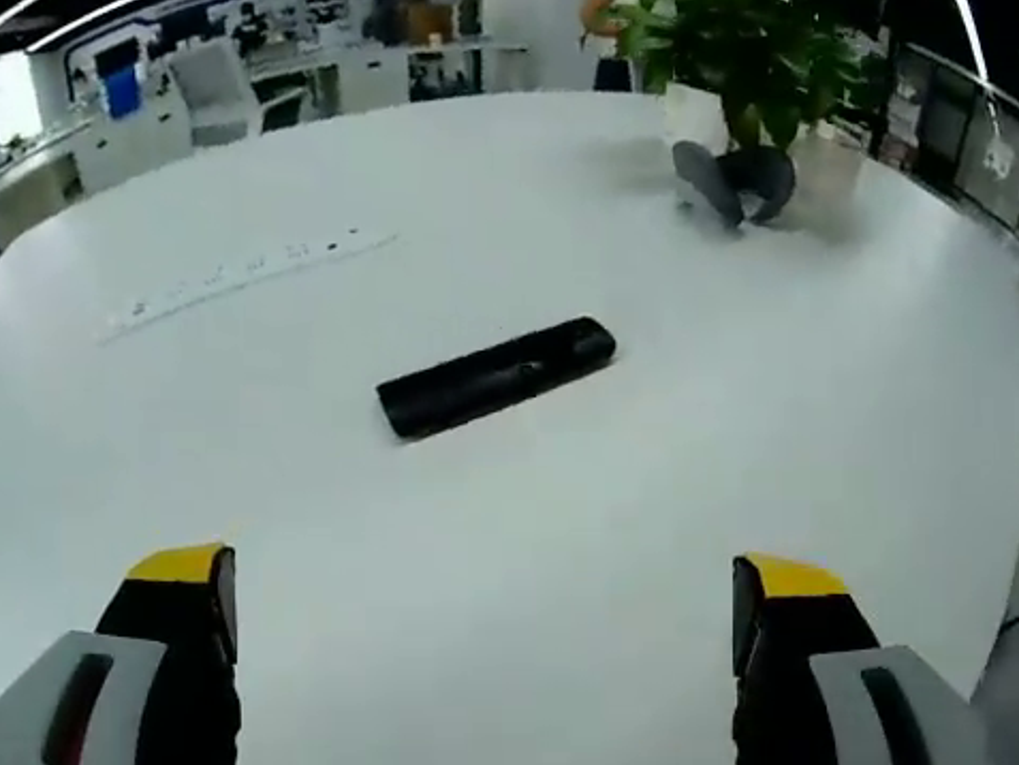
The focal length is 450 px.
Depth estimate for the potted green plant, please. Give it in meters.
0.378 m
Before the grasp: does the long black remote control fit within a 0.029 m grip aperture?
Nope
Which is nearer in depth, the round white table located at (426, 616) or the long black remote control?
The round white table
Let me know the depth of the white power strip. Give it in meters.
0.366 m
